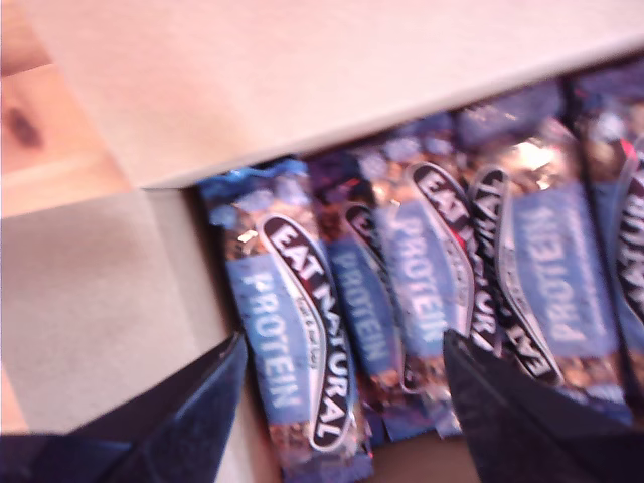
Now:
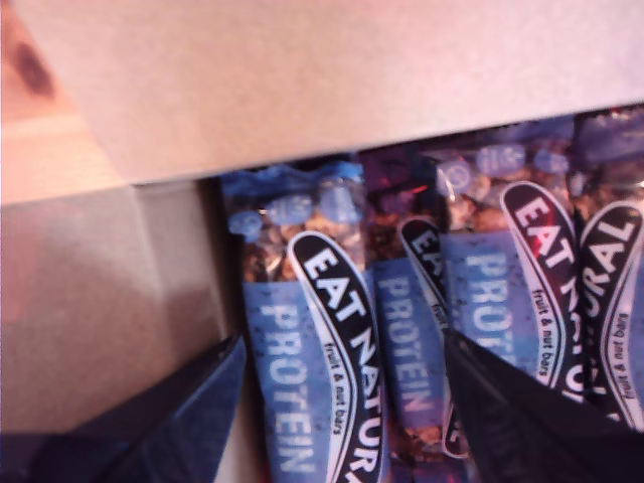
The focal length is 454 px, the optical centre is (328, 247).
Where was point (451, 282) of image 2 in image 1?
[385, 245]
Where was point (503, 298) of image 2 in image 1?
[424, 251]
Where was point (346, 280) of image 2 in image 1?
[305, 248]
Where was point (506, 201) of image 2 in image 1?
[414, 179]
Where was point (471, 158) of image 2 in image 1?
[383, 150]
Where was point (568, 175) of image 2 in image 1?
[453, 154]
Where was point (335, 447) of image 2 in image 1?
[314, 379]
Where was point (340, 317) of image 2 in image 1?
[304, 276]
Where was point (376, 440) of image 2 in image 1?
[345, 371]
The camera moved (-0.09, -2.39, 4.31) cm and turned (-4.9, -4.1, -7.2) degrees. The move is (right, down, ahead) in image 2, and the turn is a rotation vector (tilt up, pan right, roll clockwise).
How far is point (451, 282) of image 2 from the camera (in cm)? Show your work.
Same point in image 1: (385, 245)
Lens distortion: small
Corrected for the turn = (385, 245) rotated by (4.9, 4.1, 7.2) degrees = (421, 215)
Disparity in y = 215 - 282 = -67 px
Pixels from centre = 215 - 247 = -32 px
Depth = (focal length × move down - pixels from centre × move ahead) / disparity = (454 × (-2.39) - (-32) × 4.31) / (-67) = (-1085.06 - (-137.92)) / (-67) = -947.14 / (-67) = 14.1 cm
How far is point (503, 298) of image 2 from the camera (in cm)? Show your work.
Same point in image 1: (424, 251)
Lens distortion: small
Corrected for the turn = (424, 251) rotated by (4.9, 4.1, 7.2) degrees = (460, 226)
Disparity in y = 226 - 298 = -72 px
Pixels from centre = 226 - 247 = -21 px
Depth = (focal length × move down - pixels from centre × move ahead) / disparity = (454 × (-2.39) - (-21) × 4.31) / (-72) = (-1085.06 - (-90.51)) / (-72) = -994.55 / (-72) = 13.8 cm
